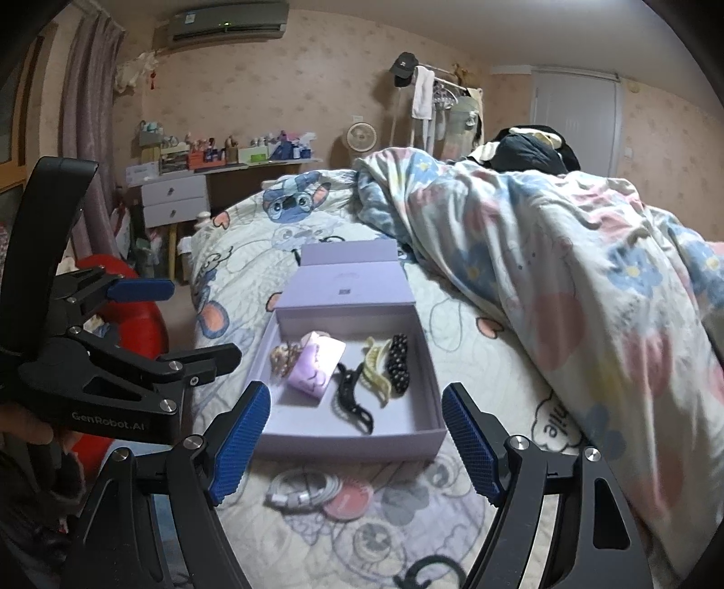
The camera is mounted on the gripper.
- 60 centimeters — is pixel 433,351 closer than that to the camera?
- Yes.
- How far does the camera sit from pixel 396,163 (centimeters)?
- Roughly 84.2 centimeters.
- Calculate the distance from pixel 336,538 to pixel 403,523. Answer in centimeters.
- Looks like 6.9 centimeters.
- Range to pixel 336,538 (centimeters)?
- Its depth is about 20.6 centimeters.
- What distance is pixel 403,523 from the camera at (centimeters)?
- 21.8 centimeters from the camera.
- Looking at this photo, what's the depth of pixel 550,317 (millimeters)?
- 346 millimeters from the camera.
